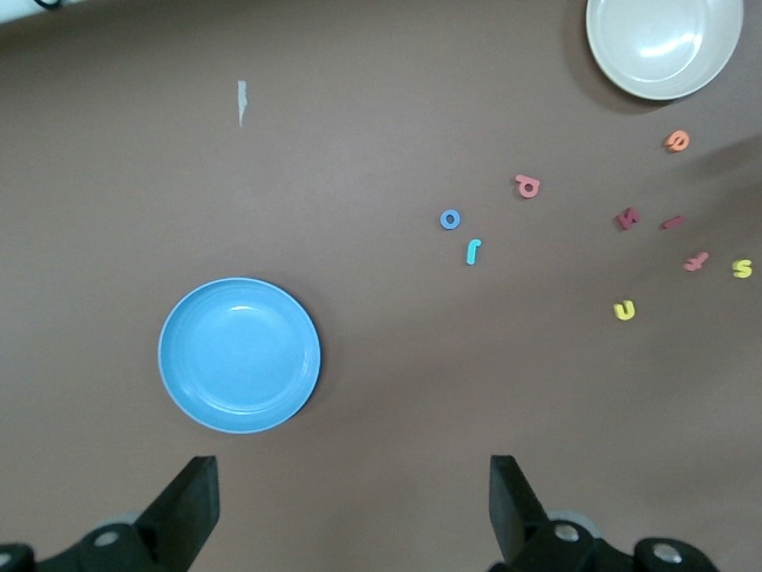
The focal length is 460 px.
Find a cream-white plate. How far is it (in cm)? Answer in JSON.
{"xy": [660, 48], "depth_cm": 58.1}
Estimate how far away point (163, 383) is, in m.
0.579
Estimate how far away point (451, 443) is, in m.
0.621
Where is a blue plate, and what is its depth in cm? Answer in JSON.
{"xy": [239, 346], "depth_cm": 58.4}
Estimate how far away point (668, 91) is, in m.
0.575
